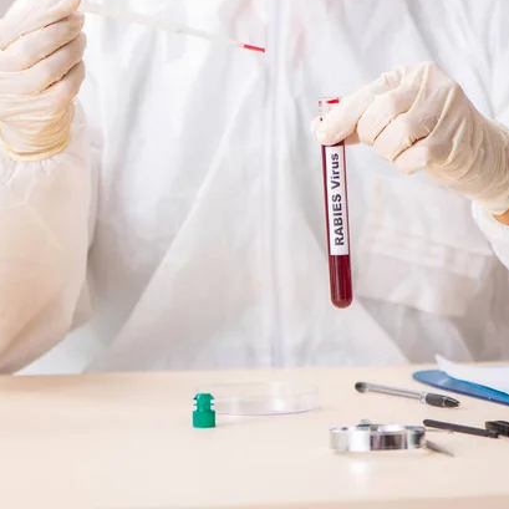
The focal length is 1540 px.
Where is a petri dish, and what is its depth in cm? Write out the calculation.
Location: (263, 398)
Endpoints: (197, 391), (319, 398)
Apparent span = sqrt((319 - 197)^2 + (398 - 391)^2) = 122 px
Actual span: about 9.6 cm
Depth = focal length * actual span / apparent span = 1540 * 9.6 / 122 = 121.2 cm
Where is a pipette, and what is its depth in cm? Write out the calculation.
Location: (161, 24)
Endpoints: (81, 4), (263, 51)
Apparent span = sqrt((263 - 81)^2 + (51 - 4)^2) = 188 px
Actual span: about 15.8 cm
Depth = focal length * actual span / apparent span = 1540 * 15.8 / 188 = 129.4 cm
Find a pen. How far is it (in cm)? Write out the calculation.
Location: (408, 395)
Endpoints: (355, 386), (459, 403)
Apparent span = sqrt((459 - 355)^2 + (403 - 386)^2) = 105 px
Actual span: about 8.3 cm
Depth = focal length * actual span / apparent span = 1540 * 8.3 / 105 = 121.7 cm
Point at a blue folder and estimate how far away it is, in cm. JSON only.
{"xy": [482, 393], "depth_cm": 124.1}
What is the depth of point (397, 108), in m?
1.23
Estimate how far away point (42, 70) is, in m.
1.30
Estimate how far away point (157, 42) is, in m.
1.60
